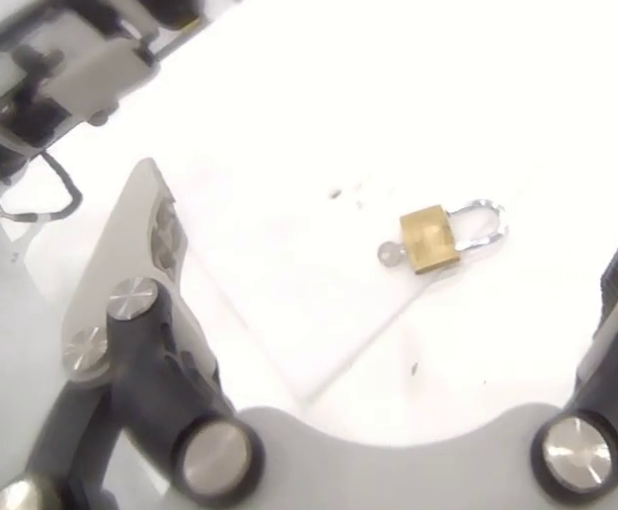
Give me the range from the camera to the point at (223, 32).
It's about 574 millimeters away.
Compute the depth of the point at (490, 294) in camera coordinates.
Roughly 316 millimeters.
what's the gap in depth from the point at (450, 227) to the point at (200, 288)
Approximately 63 millimeters.
